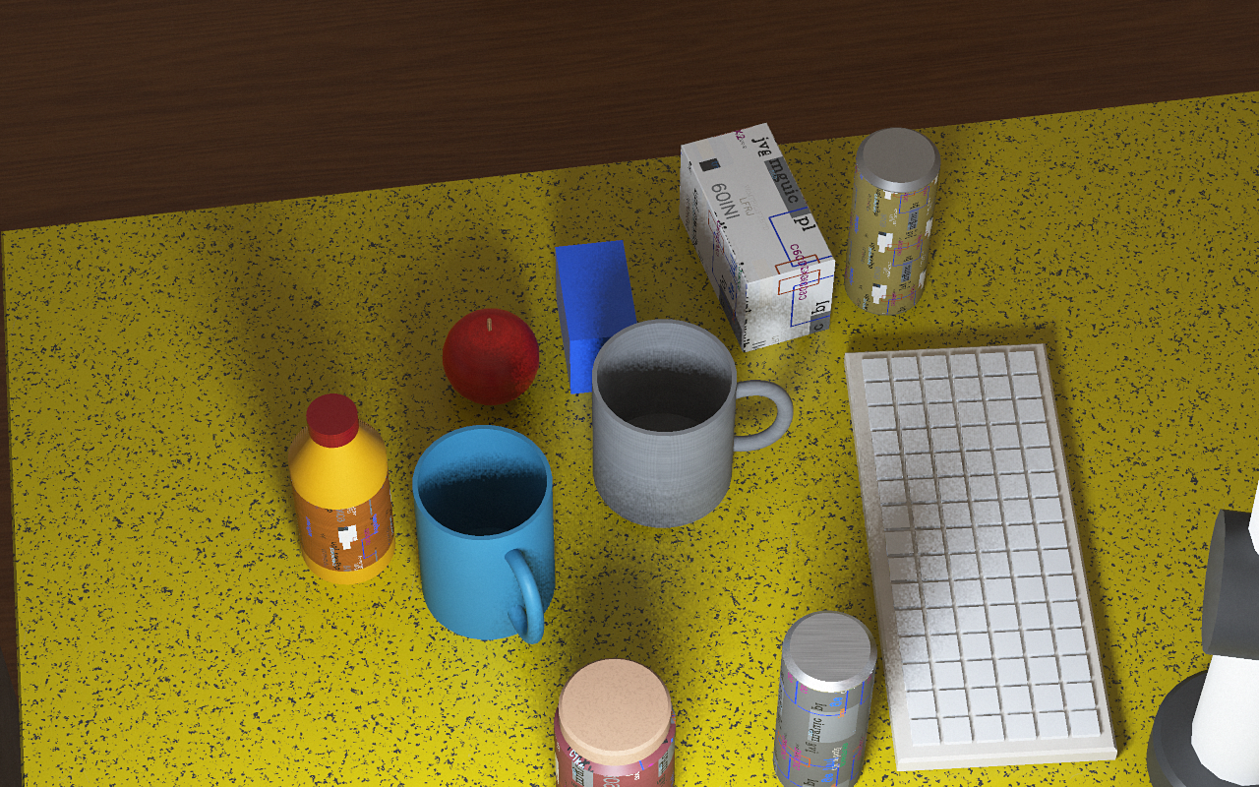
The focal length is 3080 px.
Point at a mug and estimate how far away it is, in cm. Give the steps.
Location: (486, 502)
Edge pixels: (480, 425), (486, 638)
Apparent size = √((486 - 480)² + (638 - 425)²) = 213 px
Real size ≈ 13.3 cm
Distance = focal length · real size / apparent size = 3080 · 13.3 / 213 = 192.3 cm
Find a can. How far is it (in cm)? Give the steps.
Location: (823, 700)
Edge pixels: (778, 696), (871, 704)
Apparent size = √((871 - 778)² + (704 - 696)²) = 93 px
Real size ≈ 5.2 cm
Distance = focal length · real size / apparent size = 3080 · 5.2 / 93 = 172.2 cm
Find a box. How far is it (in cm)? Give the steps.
Location: (755, 237)
Edge pixels: (710, 138), (802, 336)
Apparent size = √((802 - 710)² + (336 - 138)²) = 218 px
Real size ≈ 14.3 cm
Distance = focal length · real size / apparent size = 3080 · 14.3 / 218 = 202.0 cm
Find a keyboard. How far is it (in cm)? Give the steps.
Location: (976, 560)
Edge pixels: (870, 570), (1080, 543)
Apparent size = √((1080 - 870)² + (570 - 543)²) = 212 px
Real size ≈ 13.2 cm
Distance = focal length · real size / apparent size = 3080 · 13.2 / 212 = 191.8 cm
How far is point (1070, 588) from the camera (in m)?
1.88
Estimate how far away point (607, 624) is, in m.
1.88
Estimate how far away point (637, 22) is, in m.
3.28
